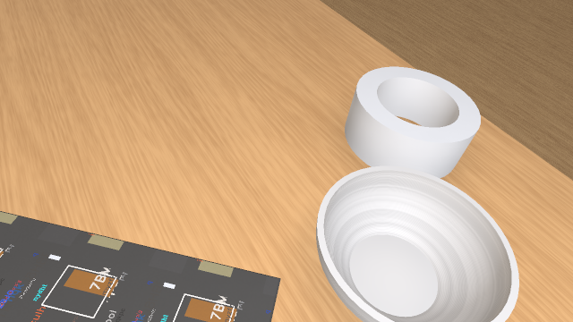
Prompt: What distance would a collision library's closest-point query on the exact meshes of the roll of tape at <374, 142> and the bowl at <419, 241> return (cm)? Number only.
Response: 3.7

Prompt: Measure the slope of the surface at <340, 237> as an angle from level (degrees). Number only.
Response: 46

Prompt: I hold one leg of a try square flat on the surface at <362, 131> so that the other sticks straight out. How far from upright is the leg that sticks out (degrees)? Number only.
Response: 90

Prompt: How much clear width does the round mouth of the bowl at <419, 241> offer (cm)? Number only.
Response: 11.7

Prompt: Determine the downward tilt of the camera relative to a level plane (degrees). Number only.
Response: 45

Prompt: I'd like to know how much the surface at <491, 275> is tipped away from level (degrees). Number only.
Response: 67

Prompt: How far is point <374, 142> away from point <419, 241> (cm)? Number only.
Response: 9.3

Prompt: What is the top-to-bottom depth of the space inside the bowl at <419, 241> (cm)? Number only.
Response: 4.4

